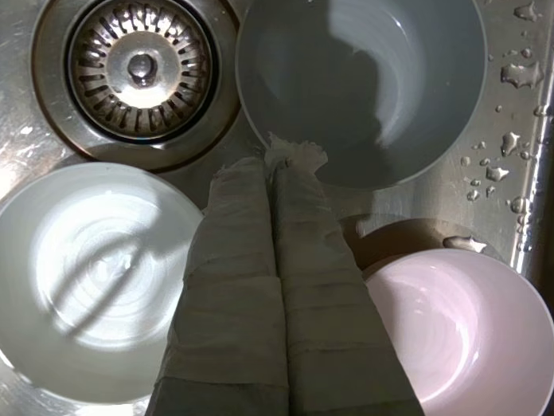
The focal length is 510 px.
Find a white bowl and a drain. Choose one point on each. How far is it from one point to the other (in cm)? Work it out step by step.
White bowl: pixel (95, 229), depth ≈ 29.3 cm
Drain: pixel (140, 70), depth ≈ 28.9 cm
Gap in the image plane ≈ 9.4 cm
Depth gap = 29.3 - 28.9 = 0.4 cm
Distance = √(gap in the image plane² + depth gap²) = √(9.4² + 0.4²) = 9.4 cm
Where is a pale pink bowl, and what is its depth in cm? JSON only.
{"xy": [462, 309], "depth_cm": 32.7}
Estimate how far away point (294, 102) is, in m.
0.292
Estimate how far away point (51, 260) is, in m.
0.292
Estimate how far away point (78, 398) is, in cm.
25.7
